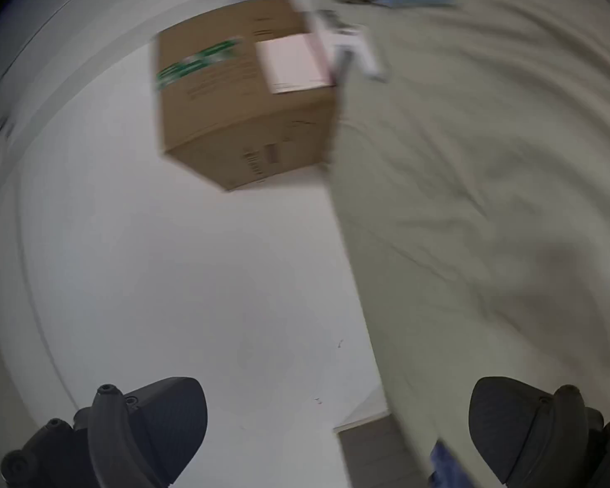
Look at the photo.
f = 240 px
Input: Is the camera closer to the spot at (512,275) than to the spot at (308,409)?
Output: yes
Input: How far away from the viewer does the spot at (318,292) sit, in cm?
Output: I'd say 116.9 cm.
Input: Check if the spot at (220,296) is closer to camera than the spot at (344,215).
Output: no
Input: Would you say the spot at (306,183) lies more than 59 cm from where the camera is?
Output: yes
